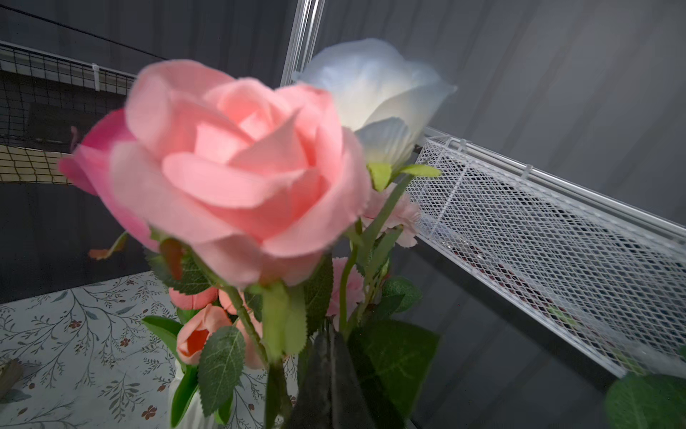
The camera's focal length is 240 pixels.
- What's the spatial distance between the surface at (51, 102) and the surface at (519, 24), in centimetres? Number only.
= 68.2
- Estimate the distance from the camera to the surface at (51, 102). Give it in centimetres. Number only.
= 36.4
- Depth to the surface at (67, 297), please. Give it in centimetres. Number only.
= 44.3
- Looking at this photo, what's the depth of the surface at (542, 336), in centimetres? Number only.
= 32.5
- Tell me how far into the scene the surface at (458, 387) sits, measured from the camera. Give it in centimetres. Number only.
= 40.3
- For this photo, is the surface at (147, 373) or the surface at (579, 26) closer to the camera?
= surface at (579, 26)
